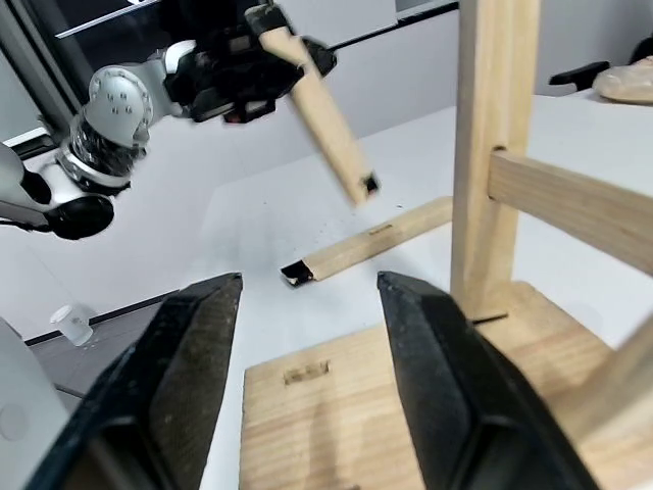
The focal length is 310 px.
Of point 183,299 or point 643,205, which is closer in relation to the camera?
point 183,299

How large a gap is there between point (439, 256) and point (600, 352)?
0.162m

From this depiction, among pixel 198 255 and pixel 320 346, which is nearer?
pixel 320 346

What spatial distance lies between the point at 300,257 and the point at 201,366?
336 mm

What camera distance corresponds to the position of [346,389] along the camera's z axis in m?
0.207

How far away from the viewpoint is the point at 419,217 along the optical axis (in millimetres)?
369

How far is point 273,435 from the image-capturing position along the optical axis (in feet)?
0.645

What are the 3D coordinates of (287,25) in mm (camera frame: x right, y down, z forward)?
(-21, -145, 189)

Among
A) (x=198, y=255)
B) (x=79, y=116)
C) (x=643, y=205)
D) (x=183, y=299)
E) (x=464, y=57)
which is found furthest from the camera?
(x=198, y=255)

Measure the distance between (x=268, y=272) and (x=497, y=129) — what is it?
296 millimetres

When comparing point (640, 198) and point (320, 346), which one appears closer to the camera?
point (640, 198)

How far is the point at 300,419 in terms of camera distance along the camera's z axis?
201 mm

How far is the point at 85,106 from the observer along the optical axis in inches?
11.55

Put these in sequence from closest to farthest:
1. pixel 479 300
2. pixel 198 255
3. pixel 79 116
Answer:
pixel 479 300, pixel 79 116, pixel 198 255

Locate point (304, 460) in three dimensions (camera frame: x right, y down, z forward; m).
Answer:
(-0.009, 0.115, 0.179)

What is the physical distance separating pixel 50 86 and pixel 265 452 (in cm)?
163.6

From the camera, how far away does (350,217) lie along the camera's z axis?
0.455 metres

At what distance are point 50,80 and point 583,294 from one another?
1.729 m

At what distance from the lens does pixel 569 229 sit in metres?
0.137

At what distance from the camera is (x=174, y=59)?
0.251m

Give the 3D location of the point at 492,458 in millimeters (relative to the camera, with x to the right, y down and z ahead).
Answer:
(30, 34, 54)

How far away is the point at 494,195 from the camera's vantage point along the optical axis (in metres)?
0.178

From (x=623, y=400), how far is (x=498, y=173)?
0.117m
